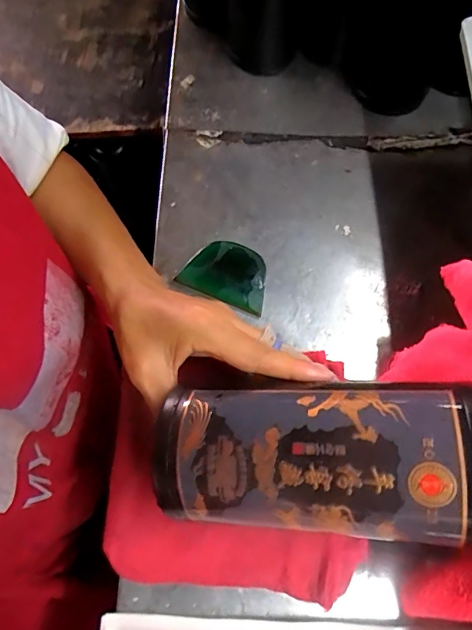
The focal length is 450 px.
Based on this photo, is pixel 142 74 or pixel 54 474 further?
pixel 142 74

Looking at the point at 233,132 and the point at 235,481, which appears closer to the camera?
the point at 235,481

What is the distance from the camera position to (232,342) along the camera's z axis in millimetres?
257

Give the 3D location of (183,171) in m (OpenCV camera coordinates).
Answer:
(-0.054, -0.146, 0.454)

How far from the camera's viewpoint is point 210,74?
51.2 centimetres

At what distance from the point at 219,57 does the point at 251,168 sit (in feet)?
0.53

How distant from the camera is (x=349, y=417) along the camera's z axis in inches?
8.64

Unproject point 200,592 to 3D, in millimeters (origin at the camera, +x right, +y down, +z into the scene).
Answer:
(-25, 197, 317)

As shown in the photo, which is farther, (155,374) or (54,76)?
(54,76)

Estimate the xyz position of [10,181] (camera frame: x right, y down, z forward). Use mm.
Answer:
(-146, -87, 290)

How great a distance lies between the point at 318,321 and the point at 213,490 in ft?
0.66

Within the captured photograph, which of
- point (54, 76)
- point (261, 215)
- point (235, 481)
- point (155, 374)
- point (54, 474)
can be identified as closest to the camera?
point (235, 481)

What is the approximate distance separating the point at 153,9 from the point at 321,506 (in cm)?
76.2

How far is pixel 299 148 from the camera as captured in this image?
0.46 meters

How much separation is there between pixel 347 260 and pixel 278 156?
5.47 inches

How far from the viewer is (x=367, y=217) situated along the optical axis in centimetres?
43.2

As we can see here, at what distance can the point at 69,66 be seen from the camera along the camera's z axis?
652 mm

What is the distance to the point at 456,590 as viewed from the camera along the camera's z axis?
230 mm

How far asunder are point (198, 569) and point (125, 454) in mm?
87

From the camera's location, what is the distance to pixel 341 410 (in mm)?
223

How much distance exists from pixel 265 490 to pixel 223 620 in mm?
155

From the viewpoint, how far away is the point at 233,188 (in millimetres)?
446

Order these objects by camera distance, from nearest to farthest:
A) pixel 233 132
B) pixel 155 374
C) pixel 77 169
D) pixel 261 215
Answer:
pixel 155 374 → pixel 77 169 → pixel 261 215 → pixel 233 132
